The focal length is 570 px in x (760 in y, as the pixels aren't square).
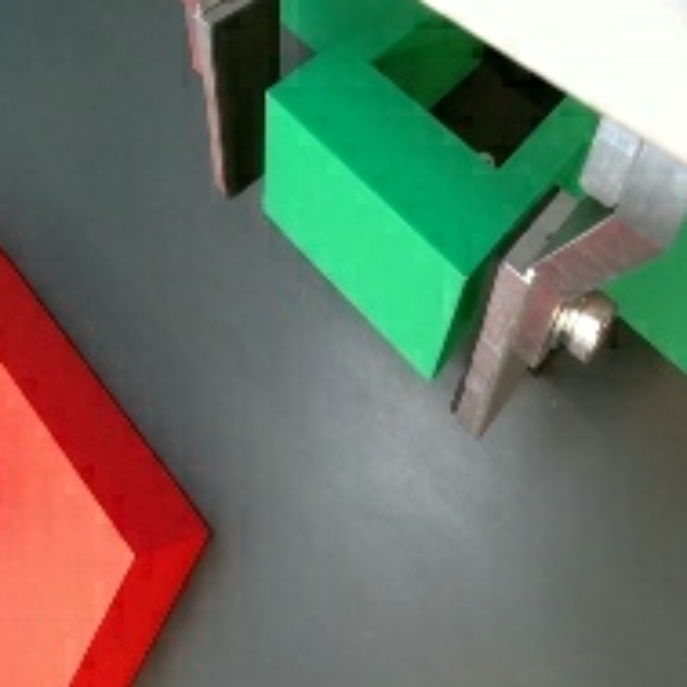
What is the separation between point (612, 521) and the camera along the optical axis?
19.5cm

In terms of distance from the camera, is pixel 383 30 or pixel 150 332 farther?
pixel 150 332

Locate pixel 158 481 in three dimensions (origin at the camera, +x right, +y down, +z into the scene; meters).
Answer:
(-0.079, 0.044, 0.238)

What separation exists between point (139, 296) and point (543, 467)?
0.18 metres

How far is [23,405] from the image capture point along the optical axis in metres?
0.21

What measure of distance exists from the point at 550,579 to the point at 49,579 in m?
0.18

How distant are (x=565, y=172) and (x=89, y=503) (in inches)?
6.86

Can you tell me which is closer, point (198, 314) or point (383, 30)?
point (383, 30)

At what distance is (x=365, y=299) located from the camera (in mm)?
151

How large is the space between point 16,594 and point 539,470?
0.651 ft

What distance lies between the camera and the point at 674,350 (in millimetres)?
159

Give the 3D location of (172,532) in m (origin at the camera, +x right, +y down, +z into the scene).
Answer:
(-0.067, 0.056, 0.218)

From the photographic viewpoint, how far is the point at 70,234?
28.1 centimetres

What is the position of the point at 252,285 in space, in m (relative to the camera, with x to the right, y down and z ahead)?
(-0.039, -0.019, 0.246)

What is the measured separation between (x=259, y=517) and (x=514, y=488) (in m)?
0.10

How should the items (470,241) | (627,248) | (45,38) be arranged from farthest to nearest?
(45,38) → (470,241) → (627,248)

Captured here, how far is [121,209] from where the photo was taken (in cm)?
27.2

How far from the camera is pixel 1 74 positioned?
30.5 centimetres

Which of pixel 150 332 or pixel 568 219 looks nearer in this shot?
pixel 568 219

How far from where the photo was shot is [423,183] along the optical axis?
134 mm

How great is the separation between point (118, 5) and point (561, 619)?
0.29 meters

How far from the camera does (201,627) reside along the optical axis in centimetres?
24.0

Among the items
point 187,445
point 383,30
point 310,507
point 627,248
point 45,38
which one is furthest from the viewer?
point 45,38
